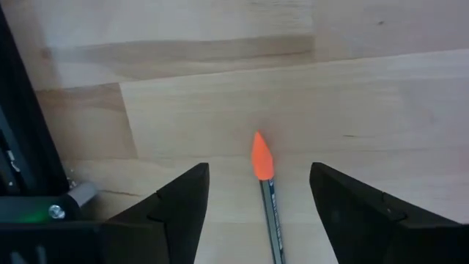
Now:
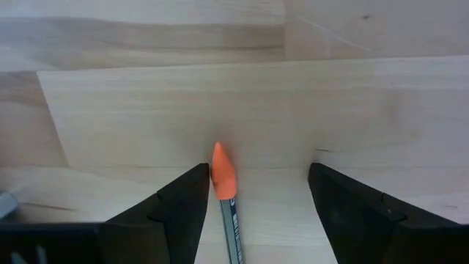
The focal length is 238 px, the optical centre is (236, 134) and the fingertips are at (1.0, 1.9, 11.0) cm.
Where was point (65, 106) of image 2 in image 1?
[139, 109]
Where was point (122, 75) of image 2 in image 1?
[184, 82]
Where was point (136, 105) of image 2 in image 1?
[194, 105]
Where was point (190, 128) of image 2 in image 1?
[238, 122]
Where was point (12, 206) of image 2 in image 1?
[92, 193]
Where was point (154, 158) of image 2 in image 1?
[208, 148]
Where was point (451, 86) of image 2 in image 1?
[452, 76]
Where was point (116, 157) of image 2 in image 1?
[177, 148]
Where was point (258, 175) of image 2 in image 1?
[293, 159]
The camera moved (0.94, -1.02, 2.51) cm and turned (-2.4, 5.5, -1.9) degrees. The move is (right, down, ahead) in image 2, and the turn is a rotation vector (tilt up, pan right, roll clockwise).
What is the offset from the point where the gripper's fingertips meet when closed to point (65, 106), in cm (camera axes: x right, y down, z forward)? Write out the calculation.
Same point in image 1: (139, 109)
Lens distortion: small
Corrected for the turn = (139, 109) rotated by (2.4, -5.5, 1.9) degrees = (112, 94)
Disparity in x = 112 - 65 = 47 px
Pixels from centre = 112 - 236 = -124 px
Depth = (focal length * move right - pixels from centre * move ahead) / disparity = (238 * 0.94 - (-124) * 2.51) / 47 = (223.72 - (-311.24)) / 47 = 534.96 / 47 = 11.4 cm
Right of the camera = (x - centre x) * depth / focal length = (65 - 236) * 11.4 / 238 = -8.2 cm
Down from the camera = (y - centre y) * depth / focal length = (106 - 134) * 11.4 / 238 = -1.3 cm
Offset = (right, down, depth) - fingertips = (-8.2, -1.3, 11.4) - (1.0, 1.9, 11.0) = (-9.2, -3.2, 0.4) cm
Between the fingers? no
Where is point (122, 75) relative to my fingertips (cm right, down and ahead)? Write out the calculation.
Same point in image 1: (184, 82)
Lens distortion: small
Corrected for the turn = (184, 82) rotated by (2.4, -5.5, 1.9) degrees = (161, 68)
Disparity in x = 161 - 122 = 39 px
Pixels from centre = 161 - 236 = -75 px
Depth = (focal length * move right - pixels from centre * move ahead) / disparity = (238 * 0.94 - (-75) * 2.51) / 39 = (223.72 - (-188.25)) / 39 = 411.97 / 39 = 10.6 cm
Right of the camera = (x - centre x) * depth / focal length = (122 - 236) * 10.6 / 238 = -5.1 cm
Down from the camera = (y - centre y) * depth / focal length = (75 - 134) * 10.6 / 238 = -2.6 cm
Offset = (right, down, depth) - fingertips = (-5.1, -2.6, 10.6) - (1.0, 1.9, 11.0) = (-6.1, -4.5, -0.4) cm
Between the fingers? no
